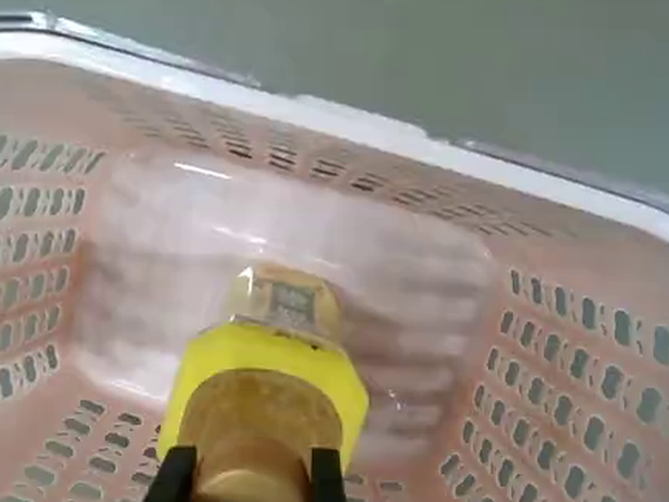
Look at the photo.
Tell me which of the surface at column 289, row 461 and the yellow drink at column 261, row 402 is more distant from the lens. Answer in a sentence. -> Comparing the yellow drink at column 261, row 402 and the surface at column 289, row 461, the more distant object is the yellow drink at column 261, row 402.
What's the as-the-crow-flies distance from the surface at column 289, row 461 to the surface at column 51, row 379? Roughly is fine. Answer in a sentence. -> Between the surface at column 289, row 461 and the surface at column 51, row 379, the distance is 23 cm.
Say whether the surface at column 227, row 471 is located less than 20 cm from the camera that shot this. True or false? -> True
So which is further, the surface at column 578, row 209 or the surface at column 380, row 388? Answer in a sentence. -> Given the surface at column 578, row 209 and the surface at column 380, row 388, the farther one from the lens is the surface at column 380, row 388.
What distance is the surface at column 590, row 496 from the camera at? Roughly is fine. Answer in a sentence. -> The camera sees the surface at column 590, row 496 at a depth of 23 cm.
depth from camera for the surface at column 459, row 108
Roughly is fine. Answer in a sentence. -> From the viewpoint of this photo, the surface at column 459, row 108 is 35 cm away.
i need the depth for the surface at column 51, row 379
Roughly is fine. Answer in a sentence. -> The camera is separated from the surface at column 51, row 379 by 31 cm.
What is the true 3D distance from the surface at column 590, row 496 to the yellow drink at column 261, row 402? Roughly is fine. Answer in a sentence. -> A straight line from the surface at column 590, row 496 to the yellow drink at column 261, row 402 would be 15 cm long.
